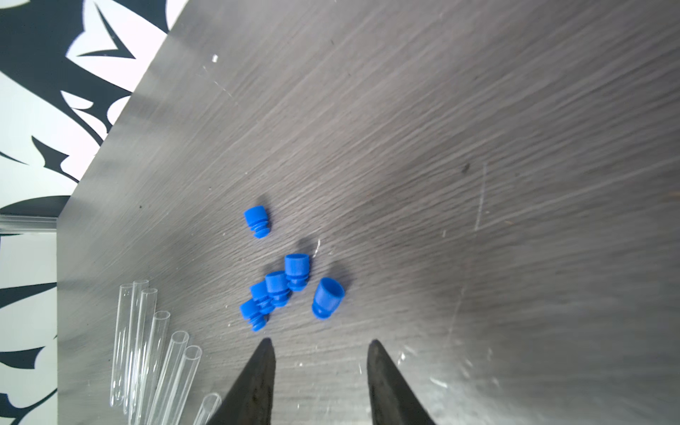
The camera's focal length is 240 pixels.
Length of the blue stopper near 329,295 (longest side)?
2.3 centimeters
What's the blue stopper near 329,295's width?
1.5 centimeters
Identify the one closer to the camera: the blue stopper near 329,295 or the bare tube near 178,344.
The blue stopper
